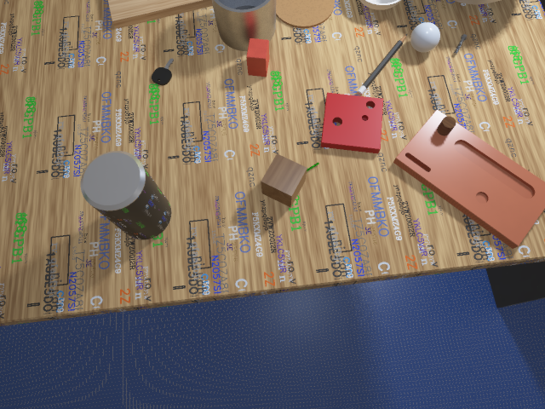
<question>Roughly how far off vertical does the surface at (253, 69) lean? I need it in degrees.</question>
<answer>0</answer>
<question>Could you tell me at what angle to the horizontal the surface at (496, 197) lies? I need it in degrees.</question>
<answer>0</answer>
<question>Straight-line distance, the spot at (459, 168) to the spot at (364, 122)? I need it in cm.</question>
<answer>13.5</answer>
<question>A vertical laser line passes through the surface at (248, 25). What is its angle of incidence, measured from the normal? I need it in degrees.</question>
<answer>89</answer>
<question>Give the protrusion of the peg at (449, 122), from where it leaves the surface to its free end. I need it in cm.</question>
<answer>2.0</answer>
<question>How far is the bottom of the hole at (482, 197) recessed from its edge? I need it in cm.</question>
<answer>0.4</answer>
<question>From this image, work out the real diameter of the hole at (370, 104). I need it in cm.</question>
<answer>1.2</answer>
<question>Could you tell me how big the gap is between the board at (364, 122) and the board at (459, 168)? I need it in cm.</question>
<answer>2.2</answer>
